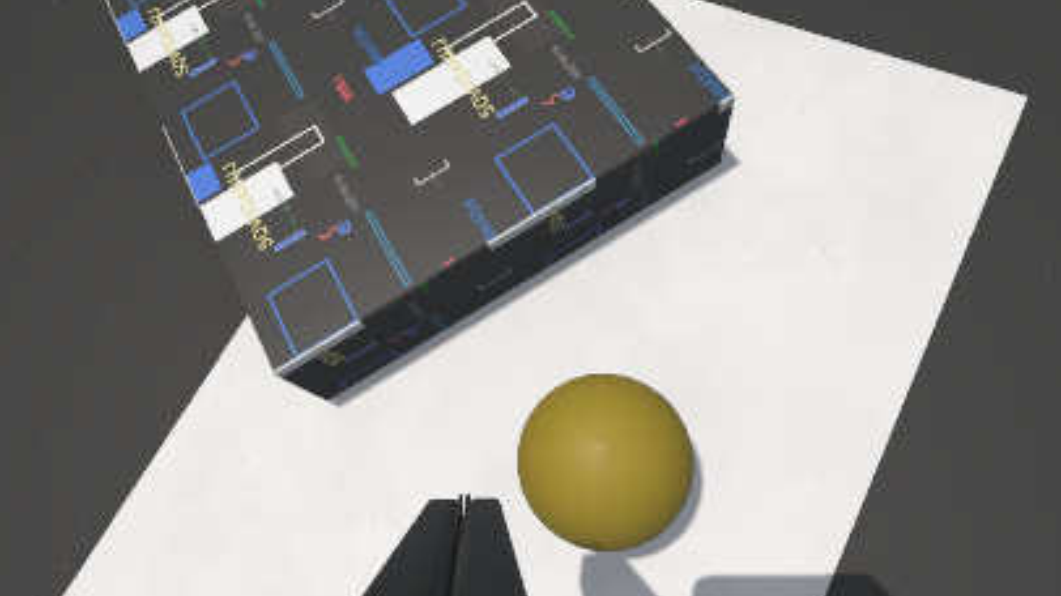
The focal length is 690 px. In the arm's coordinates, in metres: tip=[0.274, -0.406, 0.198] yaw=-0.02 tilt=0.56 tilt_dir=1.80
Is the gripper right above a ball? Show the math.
Ball: pixel (604, 463)
Spot straight below the gripper: (543, 534)
Offset right in the picture ≈ 0.026 m
Offset up in the picture ≈ 0.018 m
Picture right, in the arm's axes = (cos(yaw), sin(yaw)) = (cos(-0.02), sin(-0.02)) = (1.000, -0.020)
Picture up, in the arm's axes = (-sin(yaw), cos(yaw)) = (0.020, 1.000)
Move = offset right · picture right + offset up · picture up = 0.026 · (1.000, -0.020) + 0.018 · (0.020, 1.000) = (0.026, 0.017) m
Goal = tip + move = (0.274, -0.406) + (0.026, 0.017) = (0.300, -0.389) m
Distance to move = √(0.026² + 0.017²) = 0.031 m
Lined up (within 0.02 m)? 0.031 ≥ 0.02, so no
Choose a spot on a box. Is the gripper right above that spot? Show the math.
Box: pixel (403, 90)
Spot straight below the gripper: (543, 534)
Offset right in the picture ≈ -0.043 m
Offset up in the picture ≈ 0.161 m
Picture right, in the arm's axes = (cos(yaw), sin(yaw)) = (cos(-0.02), sin(-0.02)) = (1.000, -0.020)
Picture up, in the arm's axes = (-sin(yaw), cos(yaw)) = (0.020, 1.000)
Move = offset right · picture right + offset up · picture up = -0.043 · (1.000, -0.020) + 0.161 · (0.020, 1.000) = (-0.040, 0.162) m
Goal = tip + move = (0.274, -0.406) + (-0.040, 0.162) = (0.234, -0.244) m
Distance to move = √((-0.040)² + 0.162²) = 0.167 m
Lined up (within 0.02 m)? 0.167 ≥ 0.02, so no
